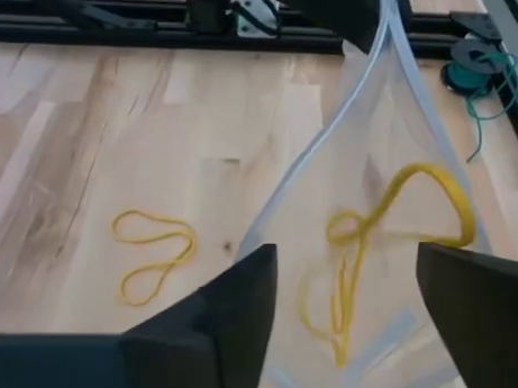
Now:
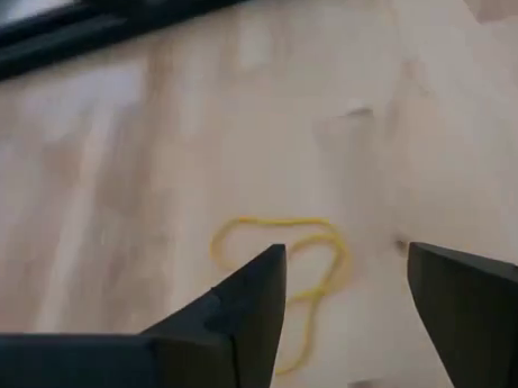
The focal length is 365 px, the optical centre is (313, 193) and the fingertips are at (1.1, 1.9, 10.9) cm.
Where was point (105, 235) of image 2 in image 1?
[32, 198]
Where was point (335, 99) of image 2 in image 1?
[220, 147]
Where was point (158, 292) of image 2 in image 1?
[69, 245]
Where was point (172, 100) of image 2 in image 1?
[107, 111]
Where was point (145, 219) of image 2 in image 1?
[66, 194]
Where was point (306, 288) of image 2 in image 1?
[165, 260]
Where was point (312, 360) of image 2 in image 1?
[157, 299]
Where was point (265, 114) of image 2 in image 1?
[172, 142]
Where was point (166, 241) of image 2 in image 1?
[79, 213]
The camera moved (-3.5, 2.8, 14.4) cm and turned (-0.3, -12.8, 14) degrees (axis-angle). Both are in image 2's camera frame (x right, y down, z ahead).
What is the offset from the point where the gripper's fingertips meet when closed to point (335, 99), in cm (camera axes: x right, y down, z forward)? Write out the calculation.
Match in image 1: (220, 147)
Lens distortion: small
With the camera's turn undone = (220, 147) rotated by (0.3, 12.8, -14) degrees = (294, 160)
Shift in y = 160 − 99 = 61 px
Pixels from centre = 160 − 193 = -33 px
Depth = (focal length × move down − pixels from centre × move ahead) / shift = (365 × 2.8 − (-33) × 14.4) / 61 = (1022 − (-475.2)) / 61 = 1497.2 / 61 = 24.5 cm
Right of the camera = (x − centre x) × depth / focal length = (335 − 313) × 24.5 / 365 = 1.5 cm
Down from the camera = (y − centre y) × depth / focal length = (99 − 193) × 24.5 / 365 = -6.3 cm
Offset = (right, down, depth) − fingertips = (1.5, -6.3, 24.5) − (1.1, 1.9, 10.9) = (0.4, -8.2, 13.6) cm
If I closed now, would that point be between the fingertips? no
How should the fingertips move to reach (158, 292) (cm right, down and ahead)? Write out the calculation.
Match in image 1: (69, 245)
Lens distortion: small, but the point shifts too little to triangulate reliably
Depth ≈ 20.3 cm
Right of the camera = (x − centre x) × depth / focal length = (158 − 313) × 20.3 / 365 = -8.6 cm
Down from the camera = (y − centre y) × depth / focal length = (292 − 193) × 20.3 / 365 = 5.5 cm
Offset = (right, down, depth) − fingertips = (-8.6, 5.5, 20.3) − (1.1, 1.9, 10.9) = (-9.7, 3.6, 9.4) cm
If I closed now, would that point be between the fingertips? no
